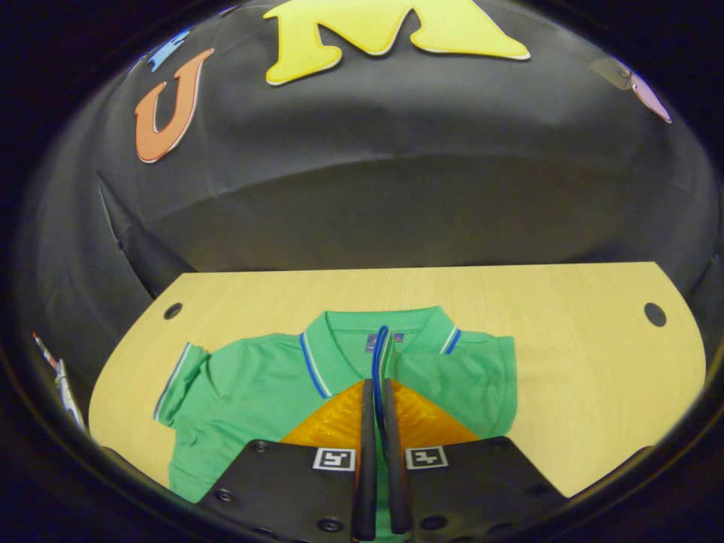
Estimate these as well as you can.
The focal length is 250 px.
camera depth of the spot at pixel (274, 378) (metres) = 0.216
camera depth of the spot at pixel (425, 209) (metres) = 0.295
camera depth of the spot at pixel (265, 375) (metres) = 0.221
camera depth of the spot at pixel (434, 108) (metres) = 0.205
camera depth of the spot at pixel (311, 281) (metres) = 0.377
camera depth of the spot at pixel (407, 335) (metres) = 0.252
